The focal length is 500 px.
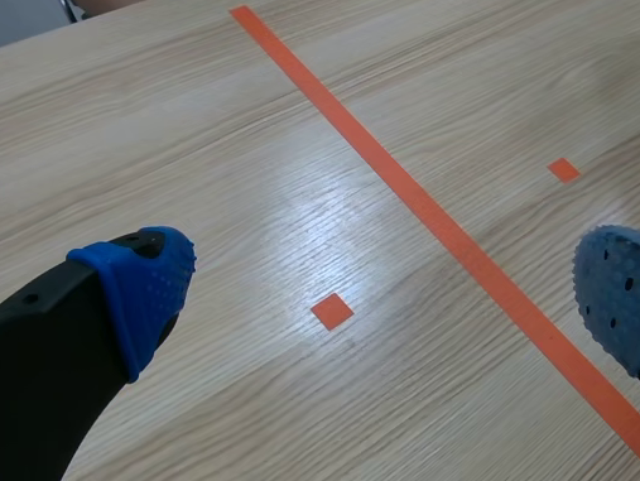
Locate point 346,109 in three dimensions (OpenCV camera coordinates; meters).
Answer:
(0.022, -0.110, 0.413)

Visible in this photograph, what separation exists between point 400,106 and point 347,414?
0.837ft

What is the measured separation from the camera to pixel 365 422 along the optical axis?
0.922 ft

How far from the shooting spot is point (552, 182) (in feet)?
1.212

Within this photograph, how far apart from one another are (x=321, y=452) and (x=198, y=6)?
43.2 centimetres

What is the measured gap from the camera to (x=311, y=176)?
14.81 inches

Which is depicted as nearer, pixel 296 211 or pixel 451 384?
pixel 451 384

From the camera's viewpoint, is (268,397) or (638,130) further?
(638,130)

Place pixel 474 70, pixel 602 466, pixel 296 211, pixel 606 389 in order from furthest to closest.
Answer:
pixel 474 70
pixel 296 211
pixel 606 389
pixel 602 466

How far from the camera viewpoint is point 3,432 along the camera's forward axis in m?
0.069

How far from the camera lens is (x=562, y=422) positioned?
278mm

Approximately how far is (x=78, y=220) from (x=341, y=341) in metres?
0.206

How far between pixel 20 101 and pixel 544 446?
47.0cm

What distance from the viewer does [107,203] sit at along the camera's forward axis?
0.366m

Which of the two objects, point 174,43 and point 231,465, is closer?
point 231,465

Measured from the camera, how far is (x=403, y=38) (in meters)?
0.464

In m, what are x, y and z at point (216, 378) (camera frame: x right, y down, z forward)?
(-0.060, 0.081, 0.296)

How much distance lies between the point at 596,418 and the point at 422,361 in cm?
10.4

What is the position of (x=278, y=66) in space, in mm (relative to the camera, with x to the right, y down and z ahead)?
(-37, -157, 444)

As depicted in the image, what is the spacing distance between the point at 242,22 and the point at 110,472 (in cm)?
39.8

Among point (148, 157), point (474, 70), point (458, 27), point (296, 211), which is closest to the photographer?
point (296, 211)

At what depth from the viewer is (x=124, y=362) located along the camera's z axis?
0.095 metres

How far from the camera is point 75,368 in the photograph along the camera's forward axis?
0.265 feet
